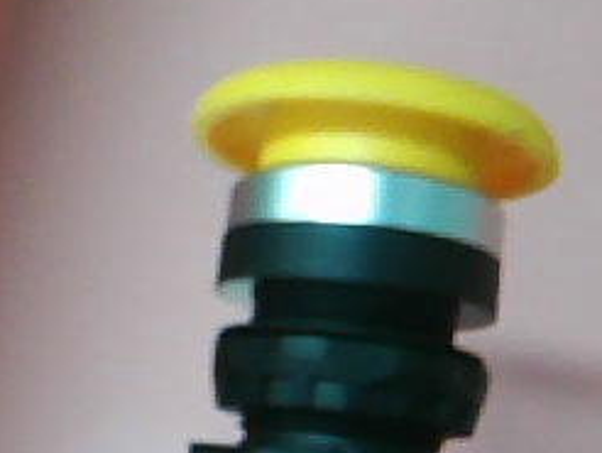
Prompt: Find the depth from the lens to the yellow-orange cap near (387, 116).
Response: 10.6 centimeters.

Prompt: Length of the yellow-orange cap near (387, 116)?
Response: 3.3 centimeters.

